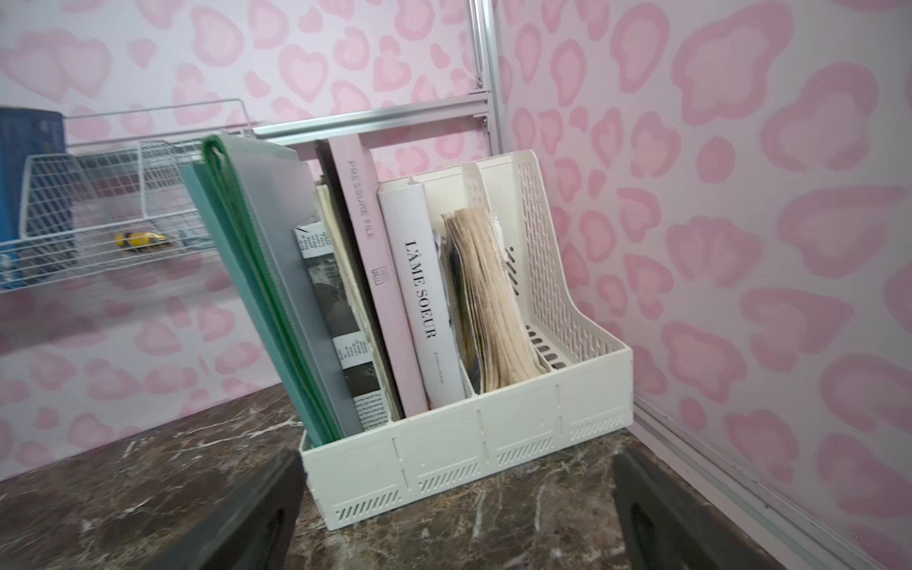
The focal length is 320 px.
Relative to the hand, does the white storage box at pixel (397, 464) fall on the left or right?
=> left
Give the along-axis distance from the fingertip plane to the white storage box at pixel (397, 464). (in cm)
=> 13.4
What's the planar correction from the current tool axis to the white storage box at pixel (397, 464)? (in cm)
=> left by 5.3 / down by 18.2
